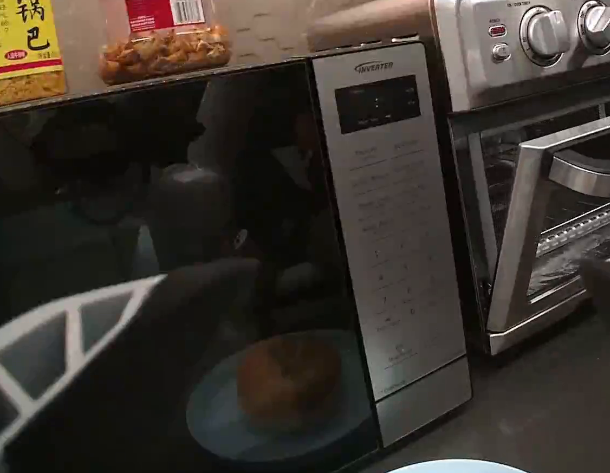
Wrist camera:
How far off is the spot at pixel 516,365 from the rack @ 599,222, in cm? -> 16.9
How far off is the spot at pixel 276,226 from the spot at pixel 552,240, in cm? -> 28.9
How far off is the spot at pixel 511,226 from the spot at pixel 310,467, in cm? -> 23.1
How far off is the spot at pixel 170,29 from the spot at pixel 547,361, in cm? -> 47.4
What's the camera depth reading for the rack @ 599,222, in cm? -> 49.7
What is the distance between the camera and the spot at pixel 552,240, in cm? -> 47.8
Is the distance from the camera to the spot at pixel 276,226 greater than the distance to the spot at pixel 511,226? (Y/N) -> N
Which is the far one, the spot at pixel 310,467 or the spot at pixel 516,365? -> spot at pixel 516,365
